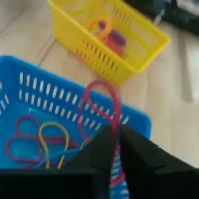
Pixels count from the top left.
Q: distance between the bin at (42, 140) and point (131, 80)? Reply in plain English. Measured point to point, the bin at (42, 140) and point (131, 80) are 6.5 inches apart.
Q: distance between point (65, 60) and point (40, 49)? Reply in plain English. Measured point to point, point (65, 60) and point (40, 49) are 1.5 inches apart.
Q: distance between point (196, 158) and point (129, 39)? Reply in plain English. Measured point to point, point (196, 158) and point (129, 39) are 8.3 inches apart.
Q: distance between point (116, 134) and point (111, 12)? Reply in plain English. Measured point to point, point (116, 134) and point (111, 12) are 10.1 inches apart.
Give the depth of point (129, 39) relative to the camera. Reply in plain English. The depth of point (129, 39) is 12.0 inches.
